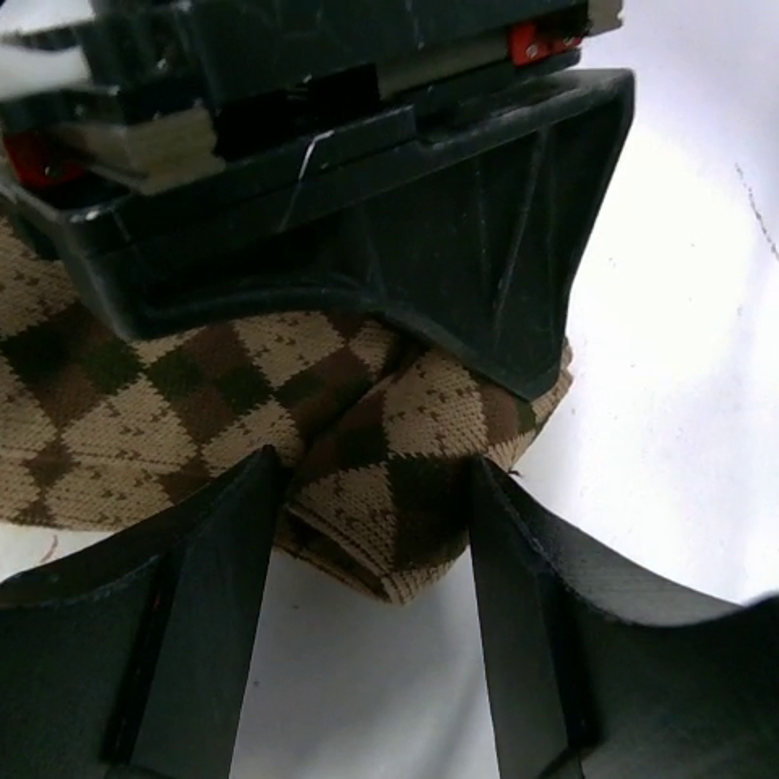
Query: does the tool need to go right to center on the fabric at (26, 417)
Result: no
